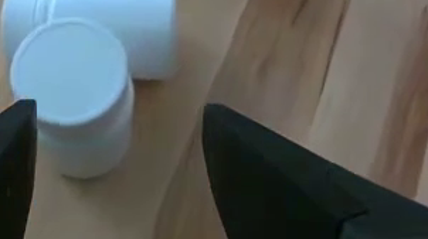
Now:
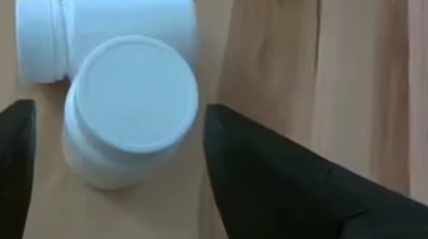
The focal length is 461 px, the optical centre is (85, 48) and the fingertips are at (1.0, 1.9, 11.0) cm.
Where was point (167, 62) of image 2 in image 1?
[102, 45]
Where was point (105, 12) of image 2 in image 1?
[87, 5]
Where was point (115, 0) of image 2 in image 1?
out of view
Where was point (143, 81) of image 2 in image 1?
[76, 60]
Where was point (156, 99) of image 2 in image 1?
[84, 78]
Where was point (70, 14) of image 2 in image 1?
[52, 4]
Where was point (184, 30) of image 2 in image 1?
[163, 29]
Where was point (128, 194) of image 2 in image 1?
[94, 183]
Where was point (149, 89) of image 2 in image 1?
[80, 68]
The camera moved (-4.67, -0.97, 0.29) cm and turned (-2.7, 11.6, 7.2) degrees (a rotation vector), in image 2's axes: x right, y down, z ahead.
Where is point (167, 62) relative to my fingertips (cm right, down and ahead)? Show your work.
Same point in image 1: (102, 45)
Lens distortion: small
Without the rotation = (102, 45) rotated by (2.7, -11.6, -7.2) degrees = (6, 27)
Parallax in x = 6 - 167 = -161 px
Pixels from centre = 6 - 85 = -79 px
Depth = (focal length · move right - pixels from centre · move ahead) / parallax = (461 · (-4.67) - (-79) · 0.29) / (-161) = (-2152.87 - (-22.91)) / (-161) = -2129.96 / (-161) = 13.2 cm
Right of the camera = (x - centre x) · depth / focal length = (167 - 85) · 13.2 / 461 = 2.3 cm
Down from the camera = (y - centre y) · depth / focal length = (62 - 48) · 13.2 / 461 = 0.4 cm
From the fingertips = (right, down, depth) - fingertips = (2.3, 0.4, 13.2) - (1.0, 1.9, 11.0) = (1.3, -1.5, 2.2) cm
Would the fingertips close on that exact spot? no
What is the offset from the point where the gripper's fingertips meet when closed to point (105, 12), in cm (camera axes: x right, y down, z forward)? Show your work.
Same point in image 1: (87, 5)
Lens distortion: small
Without the rotation = (87, 5) rotated by (2.7, -11.6, -7.2) degrees = (-15, -12)
Parallax in x = -15 - 105 = -120 px
Pixels from centre = -15 - 85 = -100 px
Depth = (focal length · move right - pixels from centre · move ahead) / parallax = (461 · (-4.67) - (-100) · 0.29) / (-120) = (-2152.87 - (-29)) / (-120) = -2123.87 / (-120) = 17.7 cm
Right of the camera = (x - centre x) · depth / focal length = (105 - 85) · 17.7 / 461 = 0.8 cm
Down from the camera = (y - centre y) · depth / focal length = (12 - 48) · 17.7 / 461 = -1.4 cm
From the fingertips = (right, down, depth) - fingertips = (0.8, -1.4, 17.7) - (1.0, 1.9, 11.0) = (-0.2, -3.3, 6.7) cm
Would the fingertips close on that exact spot? no
